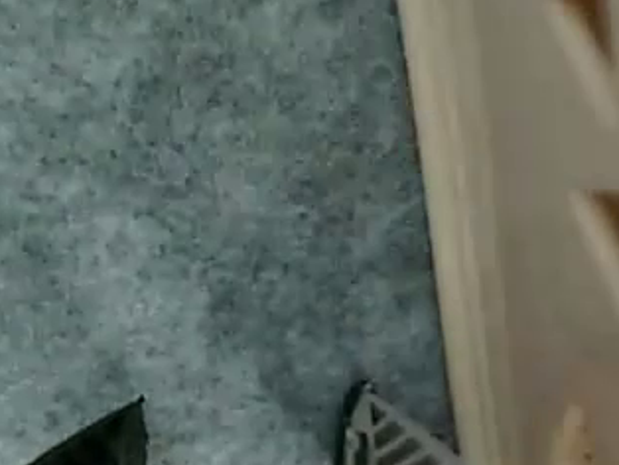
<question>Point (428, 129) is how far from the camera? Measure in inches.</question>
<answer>5.6 in.</answer>
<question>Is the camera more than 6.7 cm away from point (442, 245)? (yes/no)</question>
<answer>Yes.</answer>
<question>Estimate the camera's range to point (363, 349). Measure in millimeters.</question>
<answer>149 mm.</answer>
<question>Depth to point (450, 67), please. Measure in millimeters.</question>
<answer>140 mm.</answer>
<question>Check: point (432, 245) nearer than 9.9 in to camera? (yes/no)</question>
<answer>Yes.</answer>
